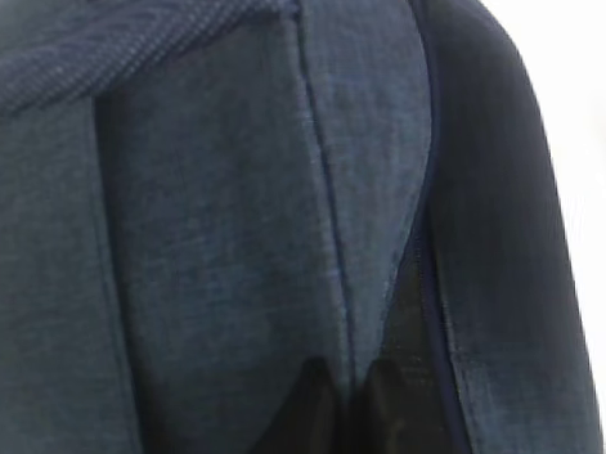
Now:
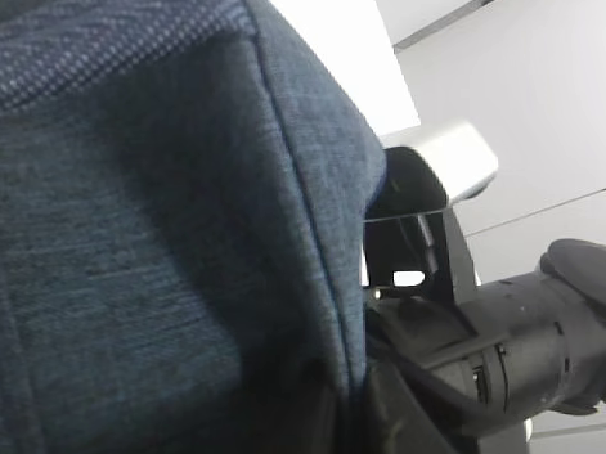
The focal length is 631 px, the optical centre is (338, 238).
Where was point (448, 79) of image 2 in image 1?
out of view
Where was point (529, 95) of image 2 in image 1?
out of view
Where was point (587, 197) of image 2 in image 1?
out of view
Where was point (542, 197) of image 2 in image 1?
out of view
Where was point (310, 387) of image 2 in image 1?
on the gripper
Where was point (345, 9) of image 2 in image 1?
out of view
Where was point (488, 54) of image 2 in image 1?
out of view
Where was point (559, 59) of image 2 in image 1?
out of view
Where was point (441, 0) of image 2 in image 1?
out of view
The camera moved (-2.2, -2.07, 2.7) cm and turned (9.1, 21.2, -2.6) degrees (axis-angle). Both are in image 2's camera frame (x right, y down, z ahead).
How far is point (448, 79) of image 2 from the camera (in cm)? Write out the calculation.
In image 1: out of view, so can't triangulate
Estimated depth ≈ 102.2 cm
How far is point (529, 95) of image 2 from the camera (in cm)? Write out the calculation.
In image 1: out of view, so can't triangulate
Estimated depth ≈ 96.8 cm
